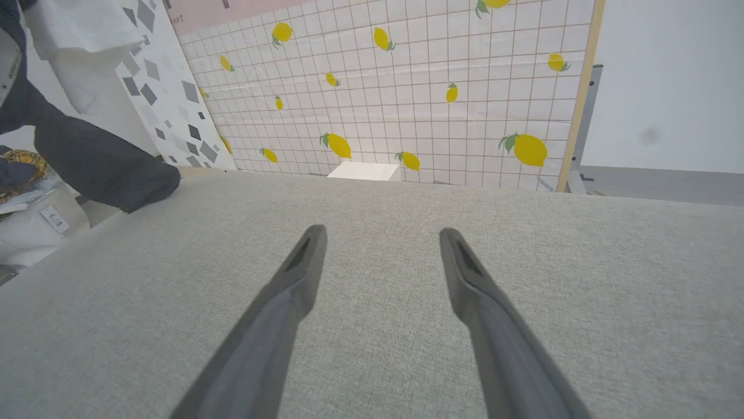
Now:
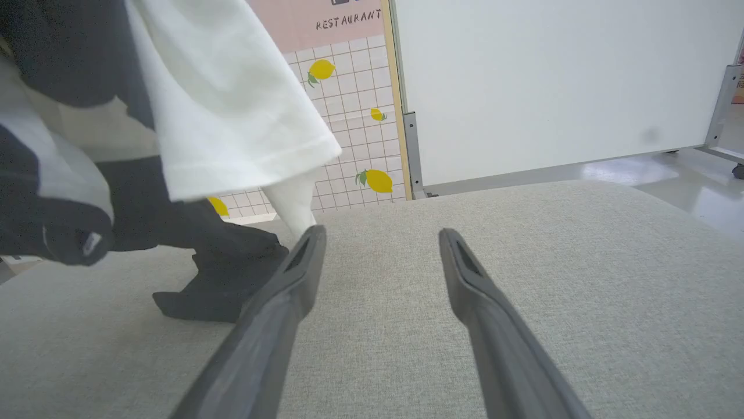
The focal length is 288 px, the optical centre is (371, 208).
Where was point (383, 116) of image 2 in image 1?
[565, 66]
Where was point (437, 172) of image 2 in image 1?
[607, 151]
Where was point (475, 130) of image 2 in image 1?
[685, 103]
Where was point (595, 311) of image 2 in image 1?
out of view
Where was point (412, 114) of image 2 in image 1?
[599, 68]
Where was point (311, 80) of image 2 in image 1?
[480, 9]
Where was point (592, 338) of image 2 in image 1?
out of view
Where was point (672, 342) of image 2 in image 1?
out of view
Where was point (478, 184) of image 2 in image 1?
[660, 178]
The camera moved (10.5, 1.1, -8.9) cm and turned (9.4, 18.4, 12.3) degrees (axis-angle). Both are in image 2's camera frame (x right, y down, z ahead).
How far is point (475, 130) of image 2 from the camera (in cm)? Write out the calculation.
Same point in image 1: (685, 103)
Lens distortion: too large to triangulate
Estimated depth ~ 104.8 cm
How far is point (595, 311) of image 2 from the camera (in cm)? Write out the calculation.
Same point in image 1: out of view, so can't triangulate
Estimated depth ~ 22.2 cm
